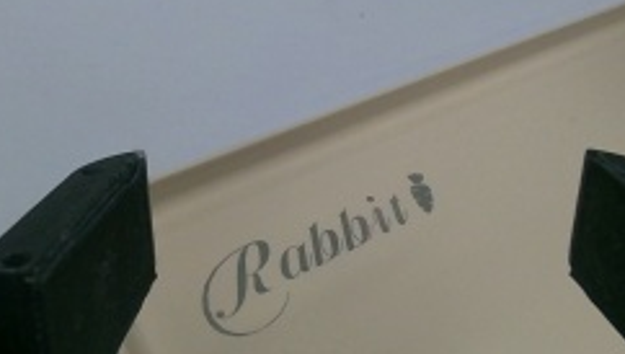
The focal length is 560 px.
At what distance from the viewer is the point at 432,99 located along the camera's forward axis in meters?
0.266

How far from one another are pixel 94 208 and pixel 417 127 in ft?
0.639

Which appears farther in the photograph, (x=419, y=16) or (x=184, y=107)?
(x=419, y=16)

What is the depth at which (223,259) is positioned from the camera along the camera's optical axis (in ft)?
0.669

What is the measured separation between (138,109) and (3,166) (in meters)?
0.060

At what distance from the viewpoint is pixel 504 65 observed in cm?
28.4

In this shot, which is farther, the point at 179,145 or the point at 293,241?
the point at 179,145

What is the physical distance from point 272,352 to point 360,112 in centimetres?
11.4

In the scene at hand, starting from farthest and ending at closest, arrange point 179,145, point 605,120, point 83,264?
point 605,120, point 179,145, point 83,264

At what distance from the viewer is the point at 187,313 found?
18.9 centimetres

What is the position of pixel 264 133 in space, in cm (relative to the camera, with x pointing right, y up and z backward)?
(-2.1, 2.0, -24.9)

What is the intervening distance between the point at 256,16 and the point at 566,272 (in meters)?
0.203

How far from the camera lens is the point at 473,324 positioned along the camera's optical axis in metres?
0.193

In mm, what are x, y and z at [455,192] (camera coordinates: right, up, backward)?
(58, -6, -230)

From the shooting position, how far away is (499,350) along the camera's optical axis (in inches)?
7.35

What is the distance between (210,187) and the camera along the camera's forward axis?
0.735 ft

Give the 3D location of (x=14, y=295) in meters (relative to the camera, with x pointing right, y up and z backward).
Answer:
(-0.034, -0.013, -0.063)

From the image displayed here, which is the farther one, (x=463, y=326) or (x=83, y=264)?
(x=463, y=326)

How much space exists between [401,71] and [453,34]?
47 mm

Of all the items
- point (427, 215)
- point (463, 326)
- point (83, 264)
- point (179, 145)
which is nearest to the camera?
point (83, 264)

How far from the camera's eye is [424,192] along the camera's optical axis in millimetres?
229

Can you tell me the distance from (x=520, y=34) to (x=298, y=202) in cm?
17.4

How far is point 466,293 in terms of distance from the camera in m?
0.200
